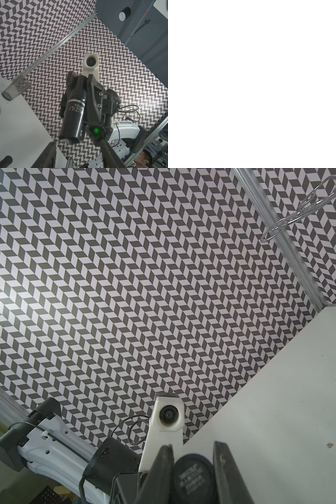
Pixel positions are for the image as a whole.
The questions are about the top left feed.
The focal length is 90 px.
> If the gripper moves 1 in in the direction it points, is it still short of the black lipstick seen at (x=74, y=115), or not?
No.
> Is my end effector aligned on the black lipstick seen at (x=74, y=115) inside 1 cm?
No.
